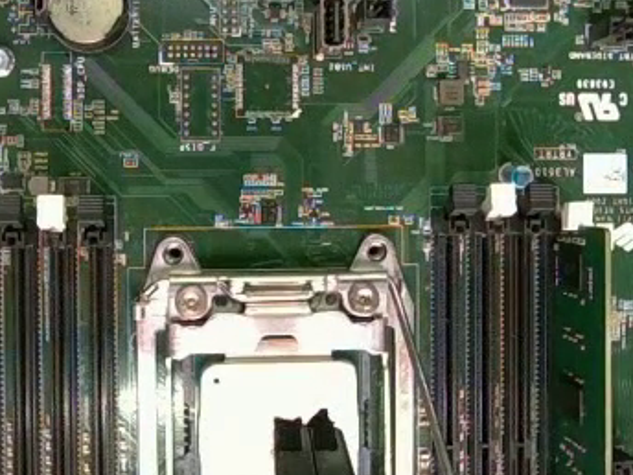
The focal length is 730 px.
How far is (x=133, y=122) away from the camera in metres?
0.19

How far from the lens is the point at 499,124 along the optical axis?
0.680 feet

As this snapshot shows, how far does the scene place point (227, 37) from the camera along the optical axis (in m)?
0.20

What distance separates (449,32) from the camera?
204 millimetres

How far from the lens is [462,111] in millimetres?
206

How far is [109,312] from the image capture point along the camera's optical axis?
0.19m

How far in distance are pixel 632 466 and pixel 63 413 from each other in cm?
15.9

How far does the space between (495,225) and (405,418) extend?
5.9cm

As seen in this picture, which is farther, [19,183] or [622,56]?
[622,56]

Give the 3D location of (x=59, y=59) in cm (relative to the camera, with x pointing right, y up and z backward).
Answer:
(-6.9, 4.8, -19.0)

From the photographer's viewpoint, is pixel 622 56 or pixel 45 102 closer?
pixel 45 102

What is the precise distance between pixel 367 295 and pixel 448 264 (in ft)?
0.08

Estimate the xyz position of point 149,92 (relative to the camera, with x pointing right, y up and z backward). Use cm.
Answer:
(-4.5, 3.9, -19.4)

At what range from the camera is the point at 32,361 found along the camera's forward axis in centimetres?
19.1

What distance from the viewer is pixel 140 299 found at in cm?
19.4

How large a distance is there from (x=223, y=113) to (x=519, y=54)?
0.09 meters

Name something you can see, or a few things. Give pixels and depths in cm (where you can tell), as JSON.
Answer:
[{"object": "cpu", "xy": [269, 405]}, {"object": "cover", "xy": [269, 312], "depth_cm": 19.5}]
